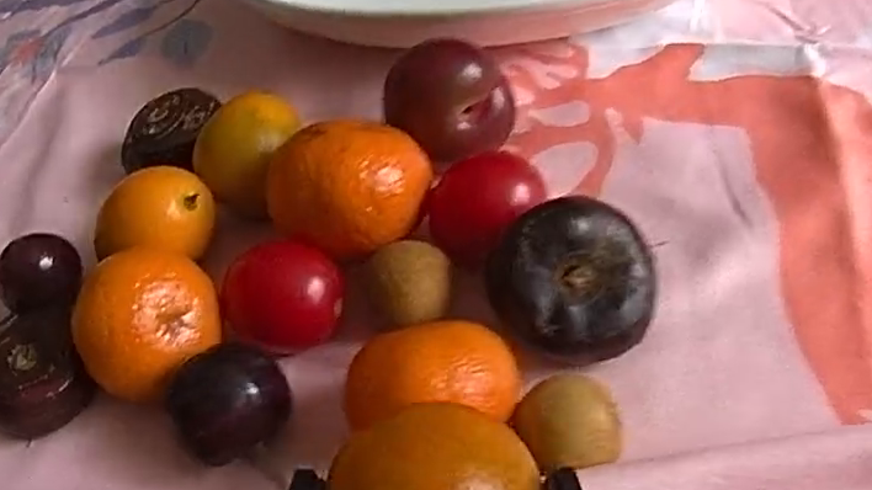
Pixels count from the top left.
Which way in the image should the dark wrinkled fruit at (570, 277) be dragged so it ends up nearer the small brown fruit at (405, 277), right or left?
left

To stack the small brown fruit at (405, 277) on top of the dark wrinkled fruit at (570, 277), which way across the picture must the small brown fruit at (405, 277) be moved, left or right?
right

